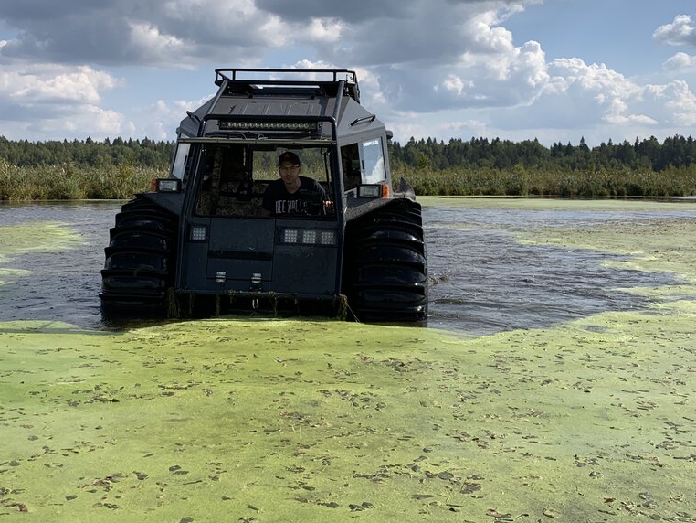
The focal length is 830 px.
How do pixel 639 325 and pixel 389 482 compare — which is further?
pixel 639 325

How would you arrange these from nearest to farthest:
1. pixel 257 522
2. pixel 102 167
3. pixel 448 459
1. pixel 257 522
2. pixel 448 459
3. pixel 102 167

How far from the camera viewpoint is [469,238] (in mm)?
16364

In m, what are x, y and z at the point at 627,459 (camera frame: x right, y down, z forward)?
(1.29, 0.91, 4.01)

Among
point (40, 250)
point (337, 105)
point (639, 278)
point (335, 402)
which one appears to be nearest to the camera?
point (335, 402)

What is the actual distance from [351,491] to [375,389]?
5.37 feet

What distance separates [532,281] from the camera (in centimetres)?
1035

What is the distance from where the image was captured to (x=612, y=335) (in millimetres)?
7051

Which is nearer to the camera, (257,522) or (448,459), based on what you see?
(257,522)

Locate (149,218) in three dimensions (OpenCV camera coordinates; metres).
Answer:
(-1.85, -0.40, 7.60)

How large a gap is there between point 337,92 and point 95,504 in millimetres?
5857

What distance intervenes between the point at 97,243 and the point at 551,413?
10.8 metres

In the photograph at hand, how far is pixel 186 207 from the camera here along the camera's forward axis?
739cm

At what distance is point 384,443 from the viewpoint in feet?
13.4

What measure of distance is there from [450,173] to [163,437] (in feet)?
144

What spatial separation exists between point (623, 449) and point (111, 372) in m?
3.09

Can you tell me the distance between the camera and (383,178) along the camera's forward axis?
30.5 ft

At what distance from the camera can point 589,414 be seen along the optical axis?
472 cm

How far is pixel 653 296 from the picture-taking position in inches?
364

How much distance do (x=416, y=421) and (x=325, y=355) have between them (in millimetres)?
1615

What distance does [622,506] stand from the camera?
3452 millimetres

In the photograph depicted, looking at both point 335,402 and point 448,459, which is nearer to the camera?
point 448,459

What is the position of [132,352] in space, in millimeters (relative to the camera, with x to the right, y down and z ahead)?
(-1557, 656, 5964)
